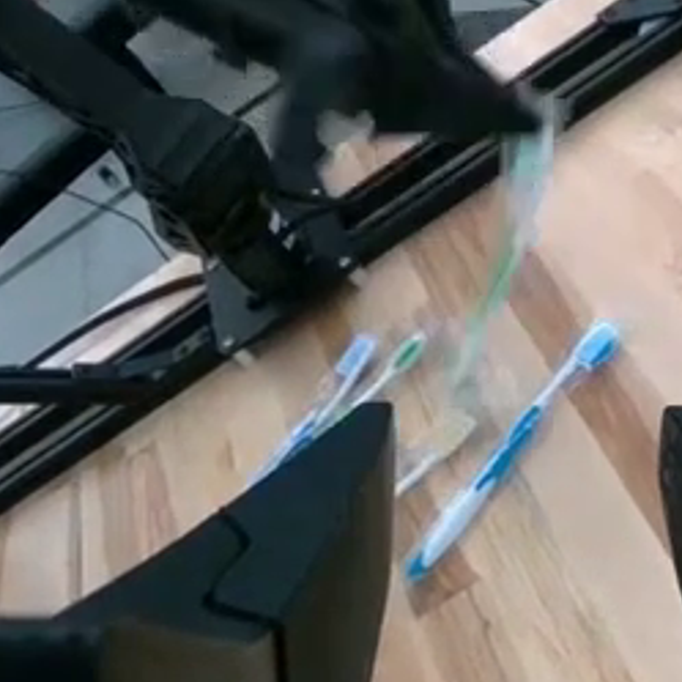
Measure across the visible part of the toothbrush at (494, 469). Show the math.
Real size: about 18.4 cm
Edge pixels: (405, 576), (614, 326)
Apparent size = sqrt((614 - 405)^2 + (576 - 326)^2) = 326 px
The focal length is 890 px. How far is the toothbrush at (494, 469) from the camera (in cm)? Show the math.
Depth = focal length * real size / apparent size = 890 * 18.4 / 326 = 50.2 cm
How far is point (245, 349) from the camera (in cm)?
66.9
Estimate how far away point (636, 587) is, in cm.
42.3
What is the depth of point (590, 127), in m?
0.661
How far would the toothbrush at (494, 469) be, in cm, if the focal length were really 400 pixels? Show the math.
Depth = focal length * real size / apparent size = 400 * 18.4 / 326 = 22.6 cm
